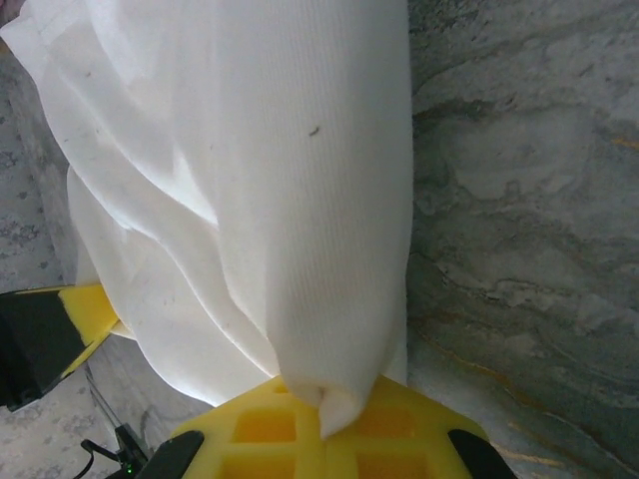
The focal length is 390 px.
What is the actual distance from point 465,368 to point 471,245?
0.099 ft

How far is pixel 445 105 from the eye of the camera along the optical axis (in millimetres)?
78

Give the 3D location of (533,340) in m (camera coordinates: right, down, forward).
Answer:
(0.042, 0.020, 0.077)

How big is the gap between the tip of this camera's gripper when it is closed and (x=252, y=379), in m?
0.04

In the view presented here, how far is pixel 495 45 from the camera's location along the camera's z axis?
0.225 ft

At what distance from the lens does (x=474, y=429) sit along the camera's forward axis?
0.06 m

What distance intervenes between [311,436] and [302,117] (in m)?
0.06

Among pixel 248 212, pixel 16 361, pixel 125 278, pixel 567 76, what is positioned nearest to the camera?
pixel 567 76

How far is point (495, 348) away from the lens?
0.08 m

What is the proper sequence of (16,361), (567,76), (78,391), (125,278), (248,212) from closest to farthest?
(567,76)
(248,212)
(125,278)
(16,361)
(78,391)

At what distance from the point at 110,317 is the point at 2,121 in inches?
22.00

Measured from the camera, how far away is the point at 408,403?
0.07 metres

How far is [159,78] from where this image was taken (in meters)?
0.13

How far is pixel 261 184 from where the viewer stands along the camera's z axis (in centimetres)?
7.9

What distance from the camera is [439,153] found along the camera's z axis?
0.268 ft

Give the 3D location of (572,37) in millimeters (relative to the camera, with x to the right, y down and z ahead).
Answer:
(39, -32, 60)

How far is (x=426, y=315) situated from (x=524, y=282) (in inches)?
1.04

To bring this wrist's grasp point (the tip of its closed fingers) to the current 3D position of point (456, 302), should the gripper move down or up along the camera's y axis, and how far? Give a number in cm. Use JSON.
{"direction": "up", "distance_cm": 2.1}

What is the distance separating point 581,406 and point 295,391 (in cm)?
5.5

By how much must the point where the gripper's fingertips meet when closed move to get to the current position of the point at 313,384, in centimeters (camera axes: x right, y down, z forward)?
(-0.3, -0.8, -1.9)

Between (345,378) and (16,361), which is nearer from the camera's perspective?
(345,378)

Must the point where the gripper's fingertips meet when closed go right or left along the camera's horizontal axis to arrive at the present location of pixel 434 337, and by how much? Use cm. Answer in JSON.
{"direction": "right", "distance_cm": 2.7}

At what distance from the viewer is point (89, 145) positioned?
0.18 meters

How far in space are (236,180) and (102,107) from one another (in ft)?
0.35

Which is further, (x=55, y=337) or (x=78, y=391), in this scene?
(x=78, y=391)

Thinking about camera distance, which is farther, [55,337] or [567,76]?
[55,337]

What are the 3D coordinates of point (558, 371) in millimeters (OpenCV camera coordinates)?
(46, 26, 75)
